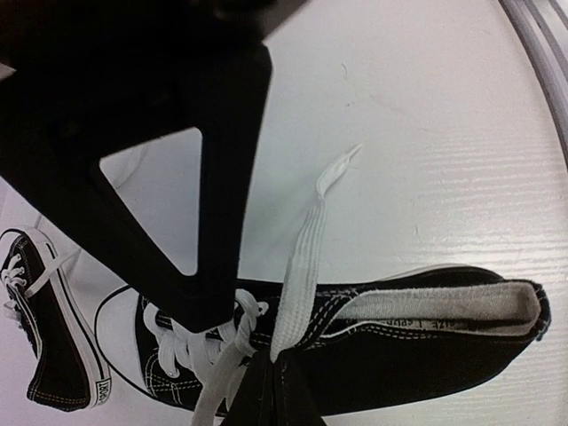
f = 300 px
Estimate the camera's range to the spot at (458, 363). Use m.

0.099 m

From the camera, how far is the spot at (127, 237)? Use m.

0.068 m

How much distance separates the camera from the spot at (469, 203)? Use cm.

14.9 cm

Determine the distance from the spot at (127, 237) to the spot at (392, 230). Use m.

0.139 m

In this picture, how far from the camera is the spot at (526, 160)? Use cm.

14.1 cm

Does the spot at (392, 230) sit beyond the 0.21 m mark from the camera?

nope

